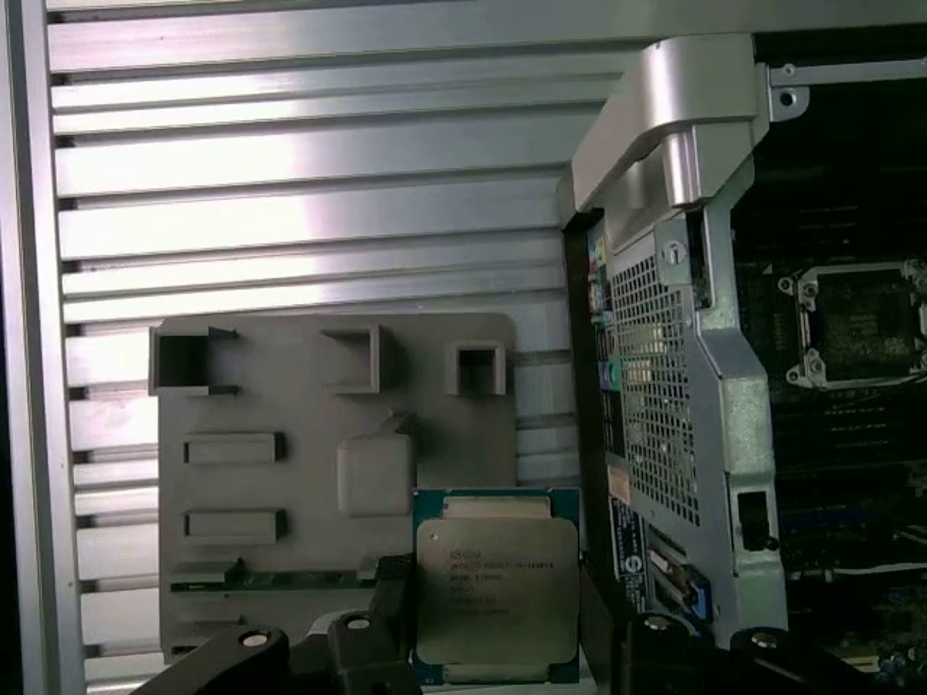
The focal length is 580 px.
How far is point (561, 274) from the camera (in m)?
0.36
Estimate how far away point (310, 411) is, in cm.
35.2
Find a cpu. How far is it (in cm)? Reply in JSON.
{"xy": [496, 587], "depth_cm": 15.0}
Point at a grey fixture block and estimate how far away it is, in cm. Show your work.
Pixel: (277, 407)
Edge pixels: (158, 489), (516, 474)
Size in pixels = sqrt((516 - 158)^2 + (489 - 474)^2) = 358 px
Physical size: about 21.9 cm
Distance from the camera = focal length * physical size / size in pixels = 580 * 21.9 / 358 = 35.5 cm
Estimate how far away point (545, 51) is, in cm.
36.9
